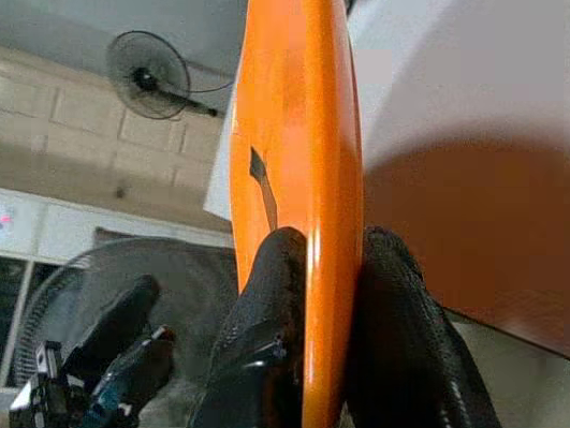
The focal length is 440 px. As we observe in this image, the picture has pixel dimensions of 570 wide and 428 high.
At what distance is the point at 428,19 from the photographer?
8.82 inches

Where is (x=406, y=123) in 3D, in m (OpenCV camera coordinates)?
(0.062, -0.046, 0.222)

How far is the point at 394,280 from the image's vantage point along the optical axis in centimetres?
7.0

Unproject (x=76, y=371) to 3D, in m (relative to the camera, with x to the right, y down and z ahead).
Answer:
(-0.137, 0.104, 0.291)

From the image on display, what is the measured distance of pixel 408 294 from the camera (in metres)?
0.067

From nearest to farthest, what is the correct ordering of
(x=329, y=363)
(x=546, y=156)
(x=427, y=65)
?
(x=329, y=363)
(x=546, y=156)
(x=427, y=65)

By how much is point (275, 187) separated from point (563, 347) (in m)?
0.104

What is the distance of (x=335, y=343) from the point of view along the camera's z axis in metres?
0.061

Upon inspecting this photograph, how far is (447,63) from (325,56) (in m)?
0.163

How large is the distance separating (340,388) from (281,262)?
0.071 feet

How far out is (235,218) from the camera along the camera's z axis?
0.226 meters

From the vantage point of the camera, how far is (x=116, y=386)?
0.248m

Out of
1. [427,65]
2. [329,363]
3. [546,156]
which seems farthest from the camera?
[427,65]

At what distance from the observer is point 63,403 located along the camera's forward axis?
262 mm

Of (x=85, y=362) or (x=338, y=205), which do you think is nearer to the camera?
(x=338, y=205)

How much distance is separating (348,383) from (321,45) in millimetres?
50

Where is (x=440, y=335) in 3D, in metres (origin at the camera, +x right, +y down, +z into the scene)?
(0.022, 0.017, 0.062)

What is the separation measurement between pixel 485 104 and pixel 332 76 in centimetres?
13.9

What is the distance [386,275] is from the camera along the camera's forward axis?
0.233 feet

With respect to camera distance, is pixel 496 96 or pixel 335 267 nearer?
pixel 335 267

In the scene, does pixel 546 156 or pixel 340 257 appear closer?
pixel 340 257

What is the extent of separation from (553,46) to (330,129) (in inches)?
5.38

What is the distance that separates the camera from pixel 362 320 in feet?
0.217
